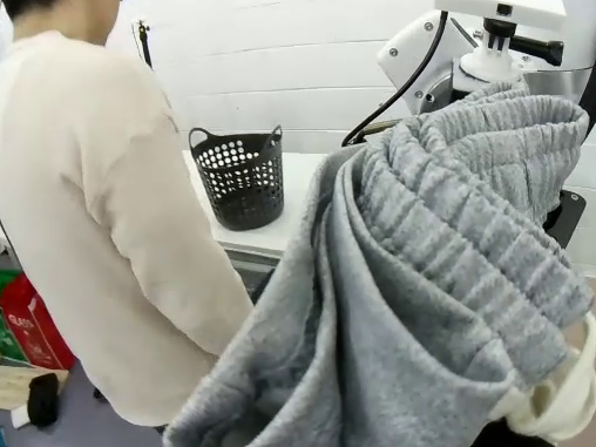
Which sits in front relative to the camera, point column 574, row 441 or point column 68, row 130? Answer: Point column 68, row 130.
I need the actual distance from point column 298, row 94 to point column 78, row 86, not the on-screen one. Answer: Roughly 145.4 centimetres.
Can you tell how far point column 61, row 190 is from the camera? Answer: Roughly 39.7 centimetres.
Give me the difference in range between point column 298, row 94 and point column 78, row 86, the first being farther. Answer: Roughly 137.7 centimetres.
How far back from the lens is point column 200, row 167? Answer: Roughly 99.4 centimetres.
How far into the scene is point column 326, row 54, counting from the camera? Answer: Roughly 161.7 centimetres.
